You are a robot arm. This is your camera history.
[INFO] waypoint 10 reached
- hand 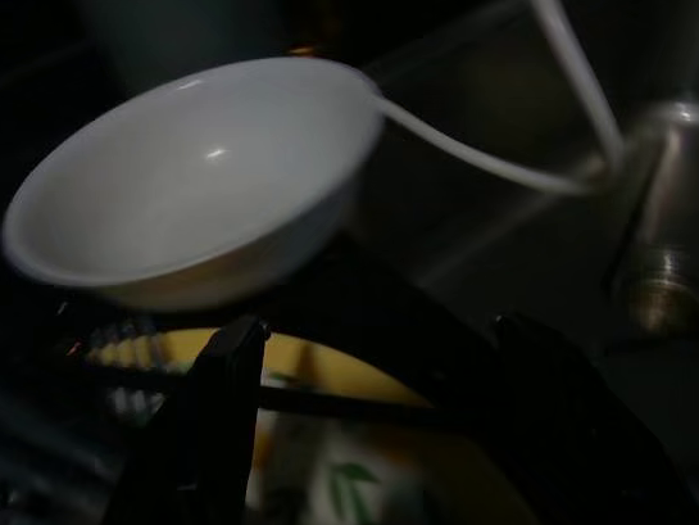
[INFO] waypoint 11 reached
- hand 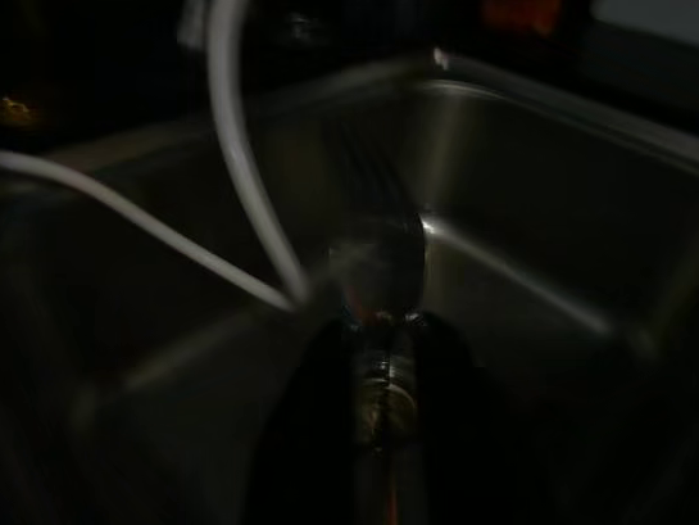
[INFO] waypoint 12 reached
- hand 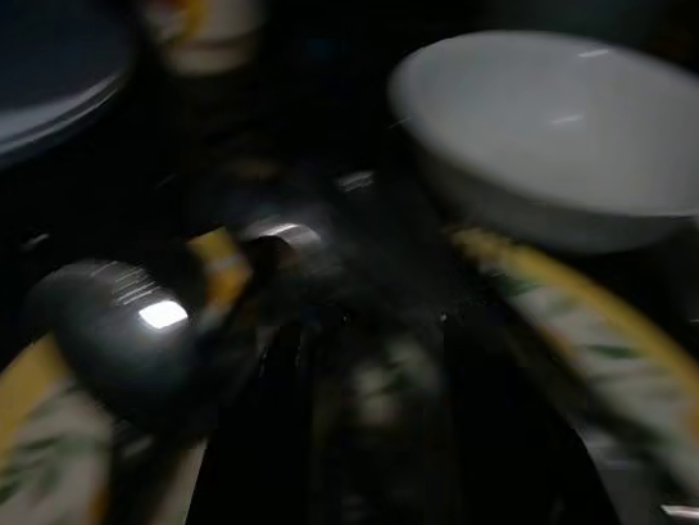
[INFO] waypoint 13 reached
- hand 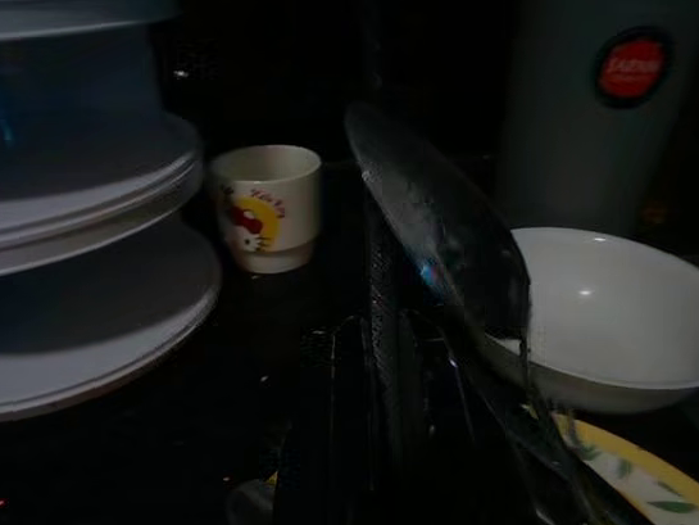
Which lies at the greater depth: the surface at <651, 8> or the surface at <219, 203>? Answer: surface at <219, 203>
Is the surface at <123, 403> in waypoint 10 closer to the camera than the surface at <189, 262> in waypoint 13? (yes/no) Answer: yes
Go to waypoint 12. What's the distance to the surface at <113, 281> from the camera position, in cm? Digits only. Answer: 15.4
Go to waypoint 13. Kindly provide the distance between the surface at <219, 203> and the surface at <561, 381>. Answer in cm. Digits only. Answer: 25.6
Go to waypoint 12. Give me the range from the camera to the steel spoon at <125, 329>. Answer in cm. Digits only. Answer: 14.4
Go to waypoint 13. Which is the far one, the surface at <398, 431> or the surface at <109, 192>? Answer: surface at <109, 192>
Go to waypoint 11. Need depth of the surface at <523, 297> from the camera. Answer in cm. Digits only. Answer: 55.1
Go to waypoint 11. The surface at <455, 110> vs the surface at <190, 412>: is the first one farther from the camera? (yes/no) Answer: yes
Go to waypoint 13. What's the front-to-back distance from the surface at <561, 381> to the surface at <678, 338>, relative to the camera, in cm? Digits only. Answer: 5.0
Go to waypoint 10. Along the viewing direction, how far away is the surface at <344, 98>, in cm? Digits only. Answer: 21.2
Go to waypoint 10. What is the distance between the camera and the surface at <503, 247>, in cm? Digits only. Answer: 48.3
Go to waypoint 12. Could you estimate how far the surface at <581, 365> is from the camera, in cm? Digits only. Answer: 15.8
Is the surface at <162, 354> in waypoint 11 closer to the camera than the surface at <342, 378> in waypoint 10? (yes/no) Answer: no
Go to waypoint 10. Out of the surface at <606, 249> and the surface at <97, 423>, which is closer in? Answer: surface at <97, 423>
